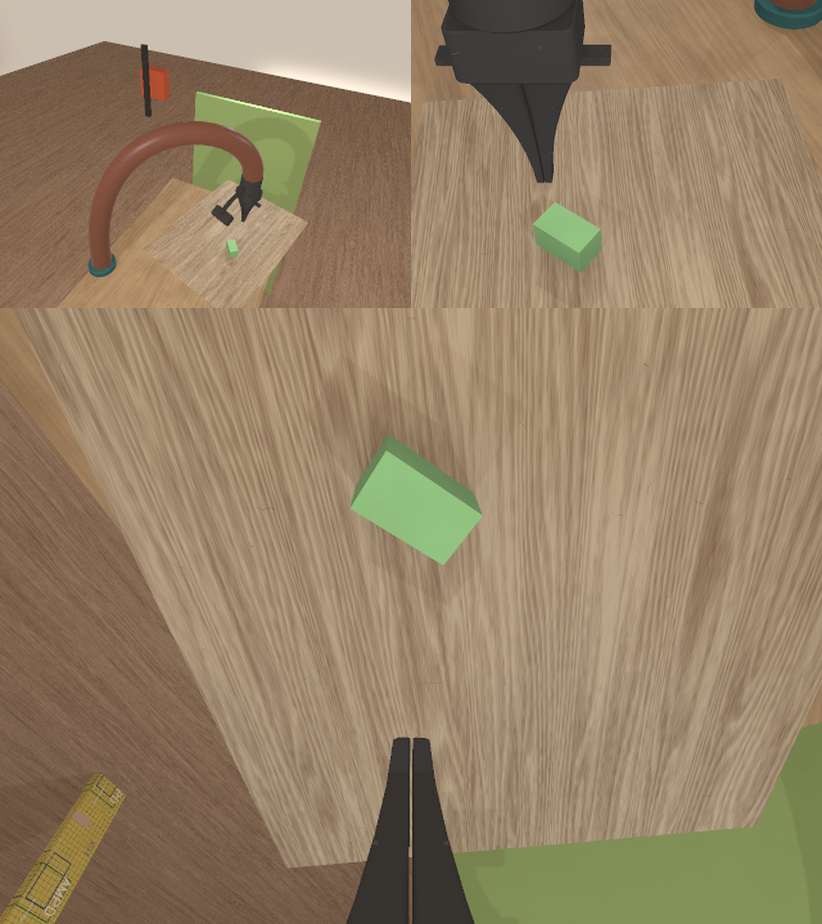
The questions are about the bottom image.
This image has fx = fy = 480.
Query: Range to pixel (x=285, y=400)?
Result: 21.7 centimeters from the camera.
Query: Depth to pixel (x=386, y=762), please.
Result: It's 35.3 centimeters away.
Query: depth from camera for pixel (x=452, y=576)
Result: 26.8 centimeters from the camera.
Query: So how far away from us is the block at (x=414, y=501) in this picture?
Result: The block at (x=414, y=501) sits about 21.2 centimeters away.
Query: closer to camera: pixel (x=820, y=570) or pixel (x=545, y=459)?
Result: Pixel (x=545, y=459), I think.
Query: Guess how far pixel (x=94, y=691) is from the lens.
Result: 152.3 centimeters from the camera.
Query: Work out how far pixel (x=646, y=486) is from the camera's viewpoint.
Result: 24.2 centimeters from the camera.
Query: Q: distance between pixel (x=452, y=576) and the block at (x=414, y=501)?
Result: ~6.7 centimeters
